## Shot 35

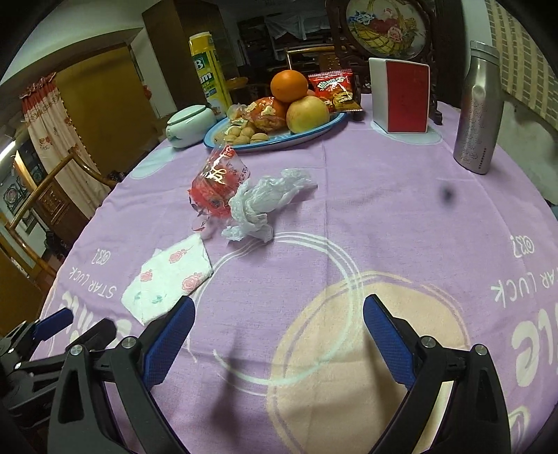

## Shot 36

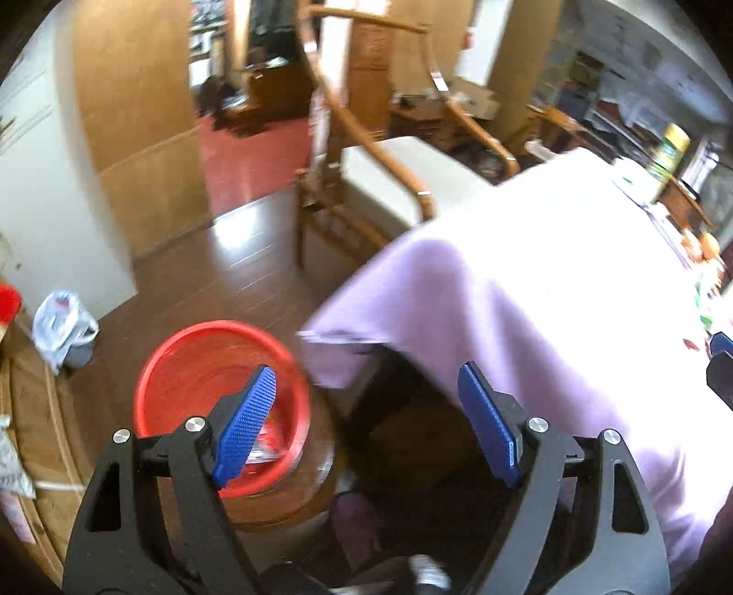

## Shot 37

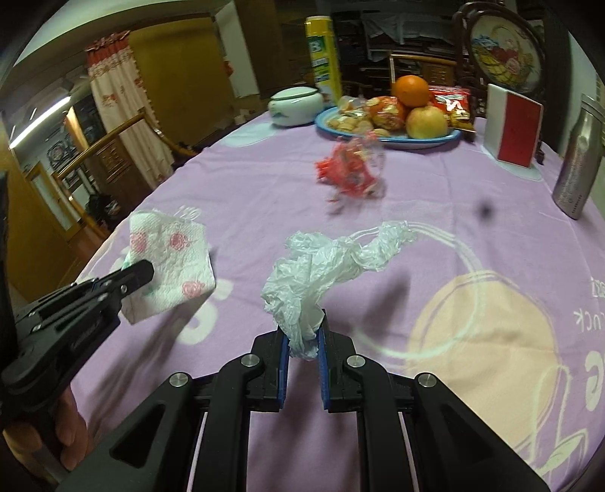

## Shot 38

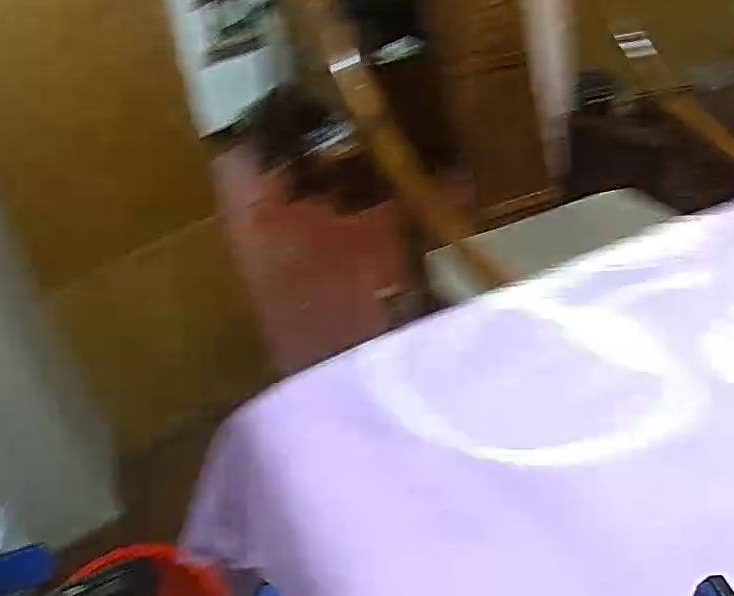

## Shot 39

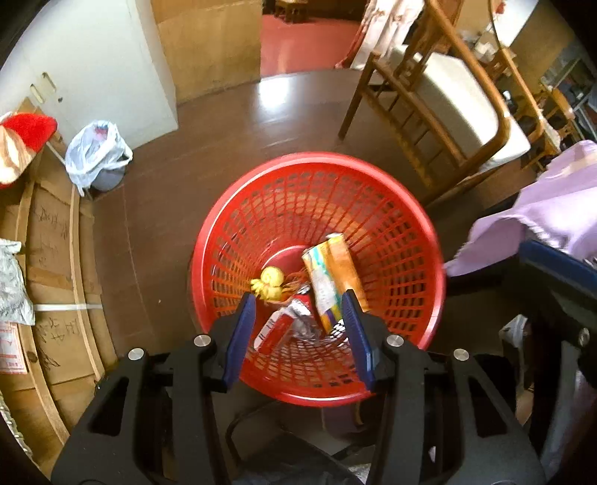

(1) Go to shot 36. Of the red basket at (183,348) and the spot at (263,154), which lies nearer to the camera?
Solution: red basket at (183,348)
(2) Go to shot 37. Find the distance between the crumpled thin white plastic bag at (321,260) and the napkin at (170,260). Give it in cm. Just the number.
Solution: 14.4
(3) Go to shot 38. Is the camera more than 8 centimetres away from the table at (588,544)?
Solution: yes
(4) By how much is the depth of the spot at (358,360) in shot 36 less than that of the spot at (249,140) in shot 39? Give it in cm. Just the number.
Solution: 58.9
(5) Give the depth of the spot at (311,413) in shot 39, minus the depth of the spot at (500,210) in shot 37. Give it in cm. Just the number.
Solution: 36.0
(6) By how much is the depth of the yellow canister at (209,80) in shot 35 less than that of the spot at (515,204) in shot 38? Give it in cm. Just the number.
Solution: 63.6
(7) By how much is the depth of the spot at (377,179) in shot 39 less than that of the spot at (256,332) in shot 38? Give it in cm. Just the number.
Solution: 155.3
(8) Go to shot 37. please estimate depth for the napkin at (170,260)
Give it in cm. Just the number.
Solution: 18.2
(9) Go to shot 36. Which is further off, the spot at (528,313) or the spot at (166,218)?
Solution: spot at (166,218)
